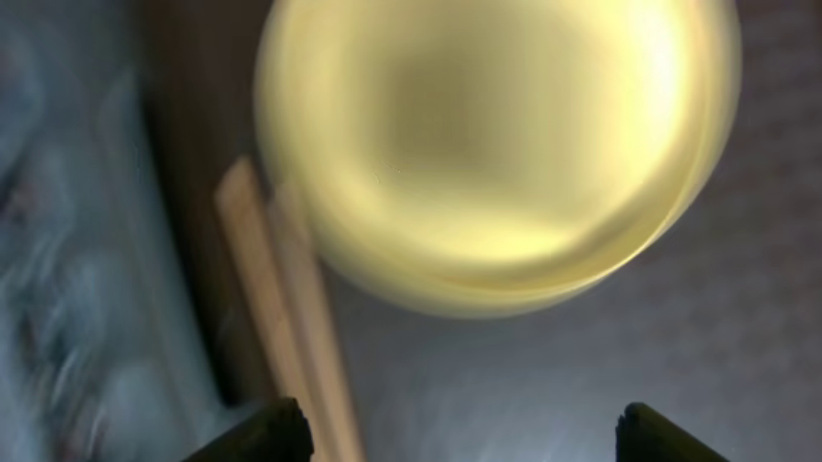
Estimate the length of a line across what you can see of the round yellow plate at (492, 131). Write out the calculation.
True size ≈ 20.3 cm
Opposite edges: (266, 158), (716, 158)
Size in pixels = 716 − 266 = 450 px
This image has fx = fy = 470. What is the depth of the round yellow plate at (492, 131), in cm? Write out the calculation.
Depth = focal length × true size ÷ size in pixels = 470 × 20.3 ÷ 450 = 21.2 cm
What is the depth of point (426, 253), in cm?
21.2
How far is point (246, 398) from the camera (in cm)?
21.6
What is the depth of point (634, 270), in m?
0.207
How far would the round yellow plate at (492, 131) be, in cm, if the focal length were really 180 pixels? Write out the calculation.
Depth = focal length × true size ÷ size in pixels = 180 × 20.3 ÷ 450 = 8.1 cm
